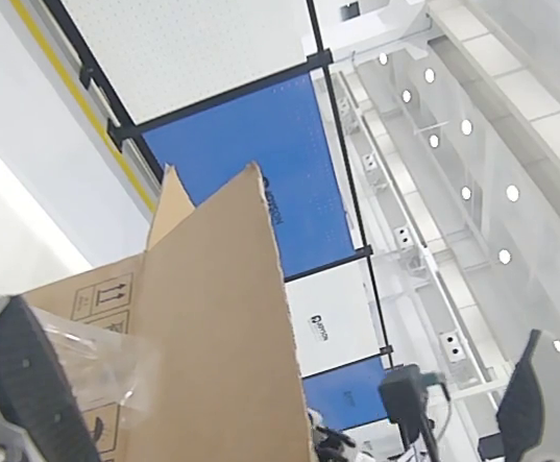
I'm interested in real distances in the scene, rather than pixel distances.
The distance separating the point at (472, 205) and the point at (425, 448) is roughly 7.81 meters.
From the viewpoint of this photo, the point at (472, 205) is 7.67 meters away.
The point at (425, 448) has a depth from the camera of 0.39 meters.
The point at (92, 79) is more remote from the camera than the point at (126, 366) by 2.22 meters.
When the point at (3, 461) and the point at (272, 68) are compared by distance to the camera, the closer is the point at (3, 461).
